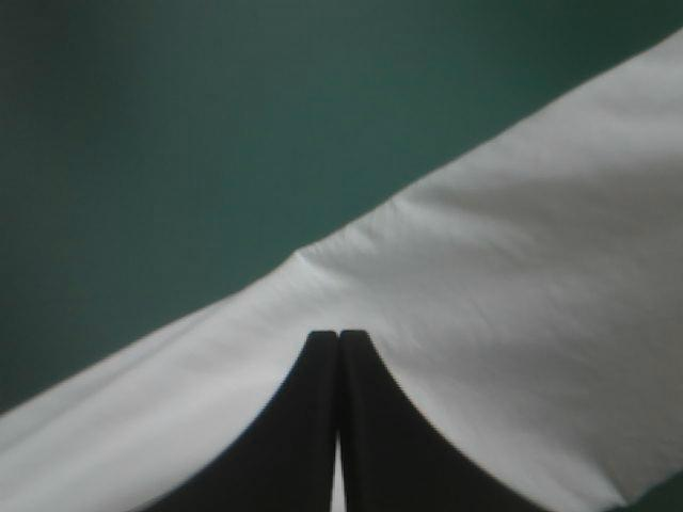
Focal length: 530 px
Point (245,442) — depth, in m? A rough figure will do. About 0.07 m
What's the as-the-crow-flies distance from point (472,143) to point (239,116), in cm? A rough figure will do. About 14 cm
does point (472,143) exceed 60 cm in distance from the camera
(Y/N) N
